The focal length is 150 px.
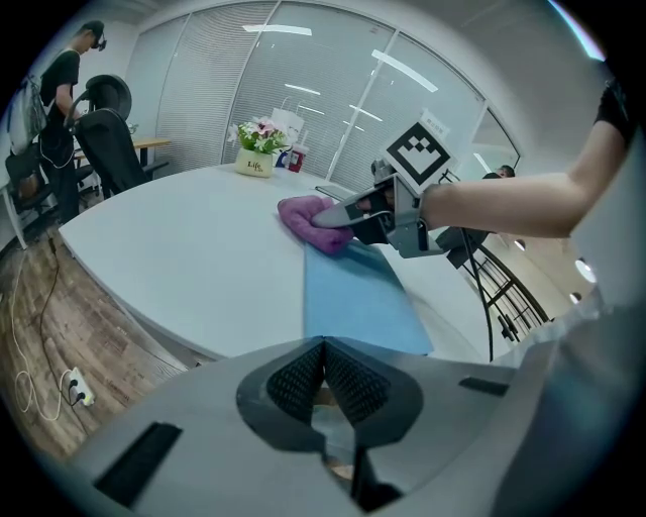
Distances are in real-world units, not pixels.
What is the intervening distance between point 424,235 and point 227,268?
231 millimetres

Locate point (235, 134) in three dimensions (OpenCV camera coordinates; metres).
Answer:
(-0.248, -0.362, 0.328)

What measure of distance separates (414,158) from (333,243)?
0.139 m

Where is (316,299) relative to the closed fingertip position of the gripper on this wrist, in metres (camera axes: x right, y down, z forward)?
(-0.014, -0.015, 0.036)

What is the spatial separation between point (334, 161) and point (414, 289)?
1350mm

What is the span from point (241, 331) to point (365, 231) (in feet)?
0.642

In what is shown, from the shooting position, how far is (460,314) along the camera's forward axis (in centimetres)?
23.0

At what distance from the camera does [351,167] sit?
1231mm

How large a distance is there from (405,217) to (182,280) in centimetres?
23.0

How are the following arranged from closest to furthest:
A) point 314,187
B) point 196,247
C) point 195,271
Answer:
point 195,271 → point 196,247 → point 314,187

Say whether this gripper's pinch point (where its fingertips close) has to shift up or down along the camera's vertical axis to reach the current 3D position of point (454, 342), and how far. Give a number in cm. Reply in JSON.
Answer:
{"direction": "down", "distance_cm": 6.8}

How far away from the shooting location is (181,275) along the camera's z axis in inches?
4.34

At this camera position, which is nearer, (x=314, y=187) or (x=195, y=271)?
(x=195, y=271)

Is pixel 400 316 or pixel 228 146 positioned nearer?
pixel 400 316

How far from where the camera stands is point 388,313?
16.2 cm

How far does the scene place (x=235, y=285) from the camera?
0.128 m

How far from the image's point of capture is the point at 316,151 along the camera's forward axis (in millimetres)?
1176

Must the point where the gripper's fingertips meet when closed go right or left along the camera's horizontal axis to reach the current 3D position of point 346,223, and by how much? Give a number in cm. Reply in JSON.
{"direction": "right", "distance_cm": 2.3}

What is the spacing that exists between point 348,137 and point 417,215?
1380 millimetres

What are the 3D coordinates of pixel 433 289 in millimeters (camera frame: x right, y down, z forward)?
(223, 58, 263)

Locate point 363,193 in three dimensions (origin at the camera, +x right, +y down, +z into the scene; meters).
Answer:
(0.048, -0.078, 0.165)

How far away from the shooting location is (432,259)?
41.9cm

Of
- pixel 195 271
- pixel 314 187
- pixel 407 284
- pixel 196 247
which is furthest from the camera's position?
pixel 314 187

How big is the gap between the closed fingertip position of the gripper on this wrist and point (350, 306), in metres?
0.048

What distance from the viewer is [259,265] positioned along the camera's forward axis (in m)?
0.158

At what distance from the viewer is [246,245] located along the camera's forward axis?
0.175m

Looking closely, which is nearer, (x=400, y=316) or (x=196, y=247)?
(x=196, y=247)
